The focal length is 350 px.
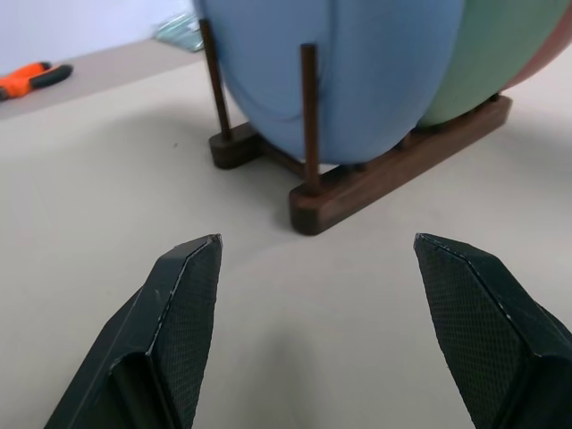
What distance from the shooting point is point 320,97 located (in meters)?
0.161

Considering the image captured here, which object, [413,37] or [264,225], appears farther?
[264,225]

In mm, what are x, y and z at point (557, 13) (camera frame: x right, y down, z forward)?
(130, -97, 167)

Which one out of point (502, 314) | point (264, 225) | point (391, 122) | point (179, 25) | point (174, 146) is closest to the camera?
point (502, 314)

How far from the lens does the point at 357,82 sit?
0.476ft

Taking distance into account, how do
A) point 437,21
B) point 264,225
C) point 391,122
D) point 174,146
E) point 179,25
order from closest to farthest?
1. point 437,21
2. point 391,122
3. point 264,225
4. point 174,146
5. point 179,25

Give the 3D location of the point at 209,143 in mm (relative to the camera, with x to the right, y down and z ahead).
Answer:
(-55, -51, 253)

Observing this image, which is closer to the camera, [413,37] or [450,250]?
[450,250]

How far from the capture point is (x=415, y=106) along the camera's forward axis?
0.151m

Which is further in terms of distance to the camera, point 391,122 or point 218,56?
point 218,56

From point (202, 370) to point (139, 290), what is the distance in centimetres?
2.6

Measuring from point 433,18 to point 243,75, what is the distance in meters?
0.114

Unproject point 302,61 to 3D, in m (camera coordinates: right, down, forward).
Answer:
(0.007, -0.065, 0.149)

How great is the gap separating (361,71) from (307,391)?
12.3 centimetres

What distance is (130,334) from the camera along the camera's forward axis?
0.060 meters

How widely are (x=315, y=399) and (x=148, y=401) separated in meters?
0.076

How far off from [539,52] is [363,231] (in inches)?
5.34

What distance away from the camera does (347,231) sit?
0.197m

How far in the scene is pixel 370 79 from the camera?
0.142 meters

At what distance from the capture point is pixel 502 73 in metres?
0.192

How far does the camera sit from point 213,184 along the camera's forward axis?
240 millimetres

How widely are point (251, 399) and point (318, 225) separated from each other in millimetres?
98

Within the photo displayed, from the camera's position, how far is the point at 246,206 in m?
0.220
